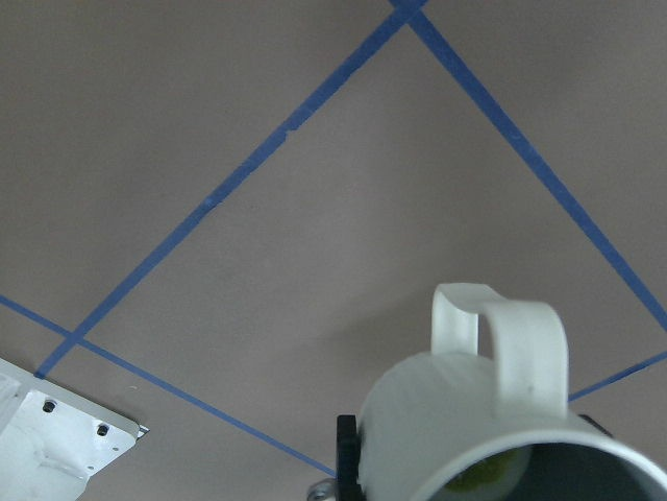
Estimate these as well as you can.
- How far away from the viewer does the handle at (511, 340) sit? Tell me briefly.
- In camera coordinates, the handle at (511, 340) has a depth of 146 mm.
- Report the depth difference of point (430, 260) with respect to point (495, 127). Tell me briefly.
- Seen from the camera, point (430, 260) lies further off than point (495, 127) by about 68 mm.
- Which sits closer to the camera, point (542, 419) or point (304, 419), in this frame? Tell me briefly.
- Between point (542, 419) and point (304, 419), the one more in the foreground is point (542, 419).
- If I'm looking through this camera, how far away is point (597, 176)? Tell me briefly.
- The estimated depth of point (597, 176) from the camera is 332 mm.
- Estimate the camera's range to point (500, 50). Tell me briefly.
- The distance between the lens and point (500, 50) is 282 mm.
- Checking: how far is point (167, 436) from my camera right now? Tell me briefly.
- The distance from the camera to point (167, 436) is 539 mm.
